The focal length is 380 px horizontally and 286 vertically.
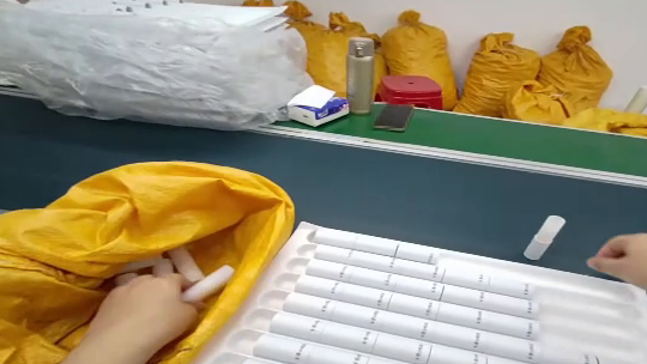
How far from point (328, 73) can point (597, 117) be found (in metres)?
1.298

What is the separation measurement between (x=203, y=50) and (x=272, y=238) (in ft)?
1.682

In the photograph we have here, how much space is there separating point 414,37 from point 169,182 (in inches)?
81.55

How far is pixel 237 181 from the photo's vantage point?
1.527 ft

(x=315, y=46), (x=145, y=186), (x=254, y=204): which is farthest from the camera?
(x=315, y=46)

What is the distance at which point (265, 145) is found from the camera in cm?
92.6

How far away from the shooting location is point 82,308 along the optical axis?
1.360 ft

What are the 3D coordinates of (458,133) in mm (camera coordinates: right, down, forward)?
(324, -154, 872)

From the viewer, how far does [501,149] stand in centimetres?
83.9

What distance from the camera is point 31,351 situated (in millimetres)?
367

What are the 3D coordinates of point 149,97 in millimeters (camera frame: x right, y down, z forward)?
(-309, -202, 802)

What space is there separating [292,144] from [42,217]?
56.5cm

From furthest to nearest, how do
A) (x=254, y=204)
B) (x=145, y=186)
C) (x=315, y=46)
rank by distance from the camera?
(x=315, y=46) → (x=254, y=204) → (x=145, y=186)

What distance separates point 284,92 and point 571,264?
29.27 inches

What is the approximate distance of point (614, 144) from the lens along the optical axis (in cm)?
89.6

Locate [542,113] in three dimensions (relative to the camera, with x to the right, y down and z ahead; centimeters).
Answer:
(110.1, -46.7, 176.4)

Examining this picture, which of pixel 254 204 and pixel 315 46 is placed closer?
pixel 254 204

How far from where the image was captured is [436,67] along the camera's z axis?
2.072 metres

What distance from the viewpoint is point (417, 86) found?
1712 millimetres

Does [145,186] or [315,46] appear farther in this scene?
[315,46]

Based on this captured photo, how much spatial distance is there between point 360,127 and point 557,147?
1.638 feet

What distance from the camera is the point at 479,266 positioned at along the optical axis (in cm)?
40.9
